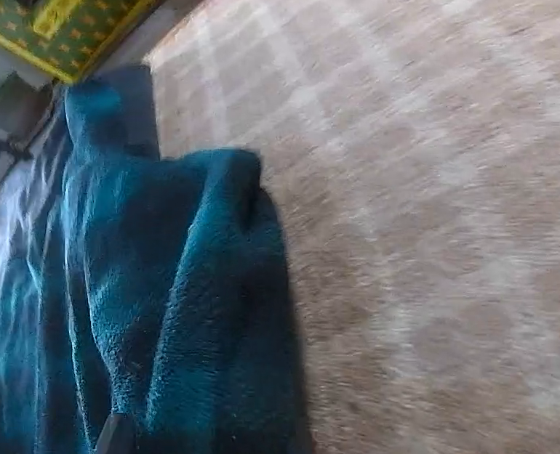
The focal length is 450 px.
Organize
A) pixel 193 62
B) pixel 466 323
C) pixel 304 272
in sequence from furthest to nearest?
1. pixel 193 62
2. pixel 304 272
3. pixel 466 323

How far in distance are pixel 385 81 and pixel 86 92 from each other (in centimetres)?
21.4

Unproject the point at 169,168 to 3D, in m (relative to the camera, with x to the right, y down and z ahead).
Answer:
(-0.044, -0.025, 0.179)

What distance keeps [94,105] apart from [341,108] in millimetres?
177

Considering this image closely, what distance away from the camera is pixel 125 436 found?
0.315 feet

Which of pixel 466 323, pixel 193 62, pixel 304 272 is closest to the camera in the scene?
pixel 466 323

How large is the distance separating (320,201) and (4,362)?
254 millimetres

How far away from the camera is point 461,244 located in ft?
0.410

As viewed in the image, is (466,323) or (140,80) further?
(140,80)

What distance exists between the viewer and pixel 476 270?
0.389 ft

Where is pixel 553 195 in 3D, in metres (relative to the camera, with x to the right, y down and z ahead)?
(0.080, -0.013, 0.113)

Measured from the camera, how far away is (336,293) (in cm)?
14.3

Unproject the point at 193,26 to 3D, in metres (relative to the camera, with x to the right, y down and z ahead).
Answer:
(-0.060, -0.159, 0.321)

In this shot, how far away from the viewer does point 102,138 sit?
0.807 ft

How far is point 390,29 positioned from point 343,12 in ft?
0.119

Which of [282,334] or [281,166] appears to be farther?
[281,166]

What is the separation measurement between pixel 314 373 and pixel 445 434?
0.154 ft

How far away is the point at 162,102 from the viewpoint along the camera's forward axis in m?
0.292

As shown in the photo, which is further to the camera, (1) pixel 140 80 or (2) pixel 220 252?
(1) pixel 140 80

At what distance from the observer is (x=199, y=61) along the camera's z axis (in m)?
0.284

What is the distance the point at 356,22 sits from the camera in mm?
200

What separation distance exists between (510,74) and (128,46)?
850 millimetres

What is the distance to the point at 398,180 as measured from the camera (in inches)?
5.87
